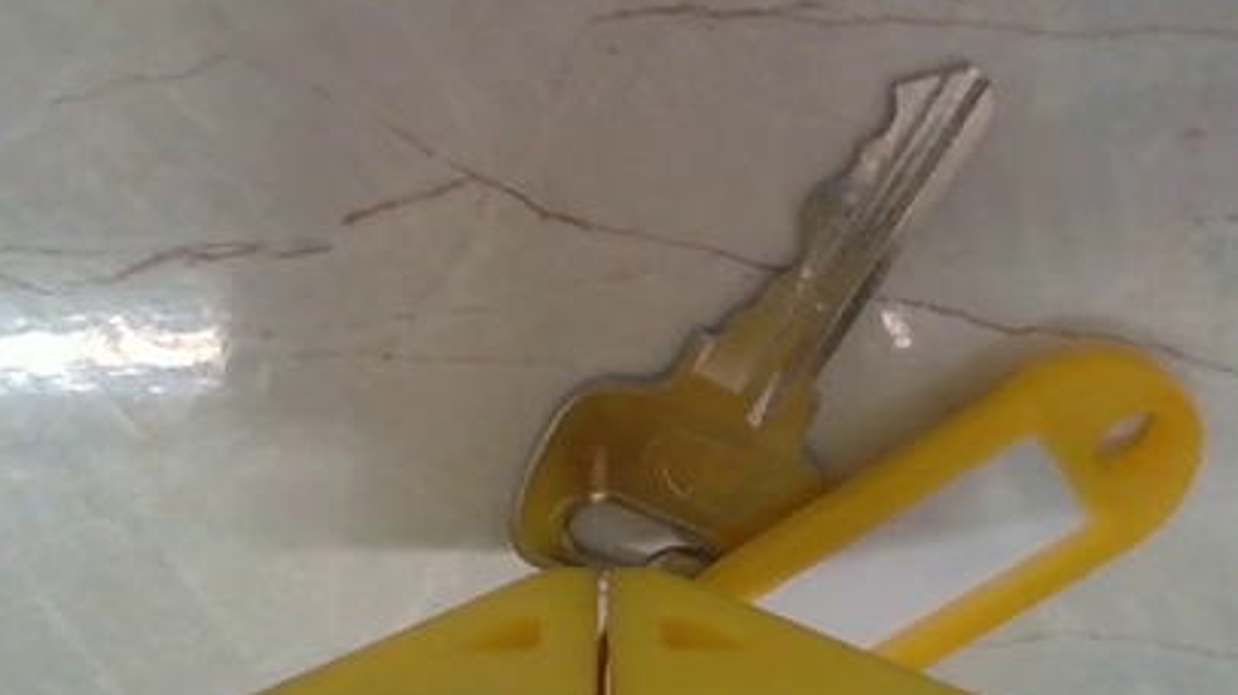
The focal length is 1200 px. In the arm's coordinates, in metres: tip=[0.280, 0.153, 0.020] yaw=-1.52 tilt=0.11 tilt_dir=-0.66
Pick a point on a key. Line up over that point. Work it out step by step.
Key: pixel (669, 467)
Spot straight below the gripper: (594, 564)
Error right in the image ~ 0.005 m
Error up in the image ~ 0.009 m
Image right, in the arm's axes = (cos(yaw), sin(yaw)) = (cos(-1.52), sin(-1.52)) = (0.051, -0.999)
Image up, in the arm's axes = (-sin(yaw), cos(yaw)) = (0.999, 0.051)
Move = error right * image right + error up * image up = 0.005 * (0.051, -0.999) + 0.009 * (0.999, 0.051) = (0.009, -0.005) m
Target = tip + move = (0.280, 0.153) + (0.009, -0.005) = (0.289, 0.148) m
Distance to move = sqrt(0.009**2 + (-0.005)**2) = 0.010 m
Lined up to begin with (within 0.02 m)? 0.010 < 0.02, so yes
